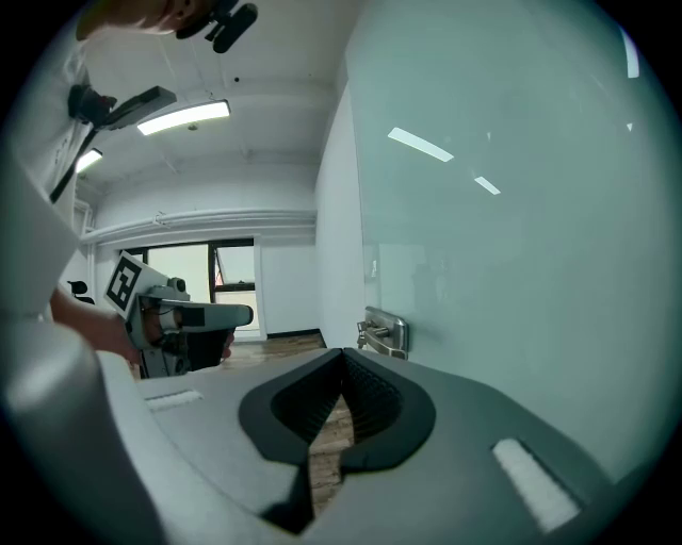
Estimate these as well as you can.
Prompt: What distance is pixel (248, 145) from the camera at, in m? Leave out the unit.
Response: 1.93

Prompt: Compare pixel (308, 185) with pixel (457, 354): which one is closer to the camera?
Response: pixel (457, 354)

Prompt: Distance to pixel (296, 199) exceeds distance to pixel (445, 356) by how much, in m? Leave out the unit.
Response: 2.14

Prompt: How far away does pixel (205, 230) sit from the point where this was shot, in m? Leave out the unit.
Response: 2.01

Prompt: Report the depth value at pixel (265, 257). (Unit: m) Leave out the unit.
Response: 2.34

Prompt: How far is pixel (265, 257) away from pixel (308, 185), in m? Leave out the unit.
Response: 1.34

